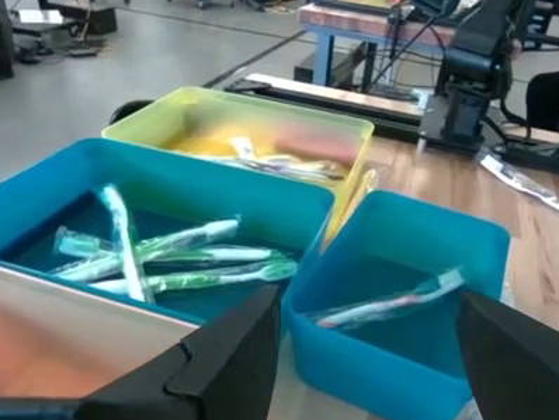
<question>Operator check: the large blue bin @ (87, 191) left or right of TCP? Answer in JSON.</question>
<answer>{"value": "left"}</answer>
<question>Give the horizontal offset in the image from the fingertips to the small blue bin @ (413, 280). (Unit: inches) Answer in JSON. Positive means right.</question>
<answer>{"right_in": 2.6}</answer>
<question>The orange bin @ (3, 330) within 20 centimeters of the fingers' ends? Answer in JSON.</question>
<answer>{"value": false}</answer>
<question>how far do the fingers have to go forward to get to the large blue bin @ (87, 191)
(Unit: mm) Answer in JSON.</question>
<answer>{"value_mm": 336}</answer>
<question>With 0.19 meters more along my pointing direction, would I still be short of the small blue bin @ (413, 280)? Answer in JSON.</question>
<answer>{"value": true}</answer>
